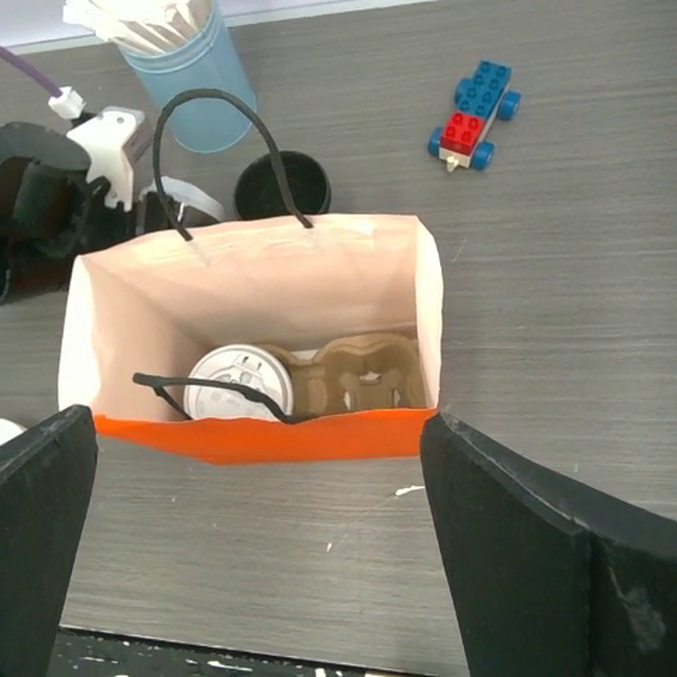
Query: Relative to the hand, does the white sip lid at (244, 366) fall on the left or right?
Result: left
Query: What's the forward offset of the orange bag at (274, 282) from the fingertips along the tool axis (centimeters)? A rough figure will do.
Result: 24
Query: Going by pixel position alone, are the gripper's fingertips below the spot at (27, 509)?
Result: no
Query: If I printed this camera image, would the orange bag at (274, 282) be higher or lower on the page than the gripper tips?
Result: higher
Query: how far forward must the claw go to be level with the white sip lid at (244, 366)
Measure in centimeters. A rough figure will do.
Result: 22
